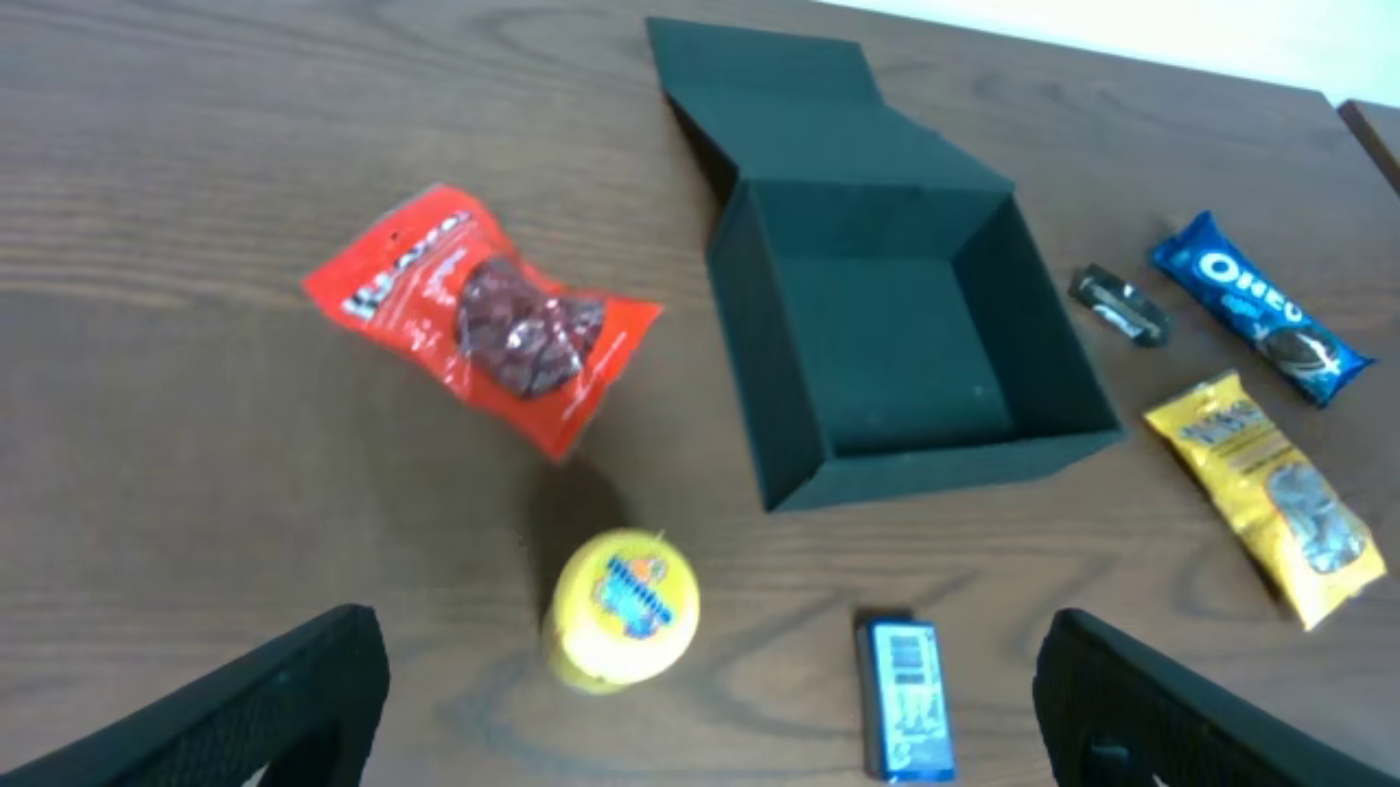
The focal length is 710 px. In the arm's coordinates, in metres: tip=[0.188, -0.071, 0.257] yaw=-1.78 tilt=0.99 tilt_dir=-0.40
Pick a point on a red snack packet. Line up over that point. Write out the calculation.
Red snack packet: pixel (528, 342)
Where the gripper would land: (531, 742)
Error right in the image ~ -0.028 m
Error up in the image ~ 0.190 m
Image right, in the arm's axes = (cos(yaw), sin(yaw)) = (cos(-1.78), sin(-1.78)) = (-0.208, -0.978)
Image up, in the arm's axes = (-sin(yaw), cos(yaw)) = (0.978, -0.208)
Move = error right * image right + error up * image up = -0.028 * (-0.208, -0.978) + 0.190 * (0.978, -0.208) = (0.192, -0.012) m
Target = tip + move = (0.188, -0.071) + (0.192, -0.012) = (0.380, -0.083) m
Length of the move = sqrt(0.192**2 + (-0.012)**2) = 0.192 m
Already lined up (within 0.02 m)? 0.192 >= 0.02, so no
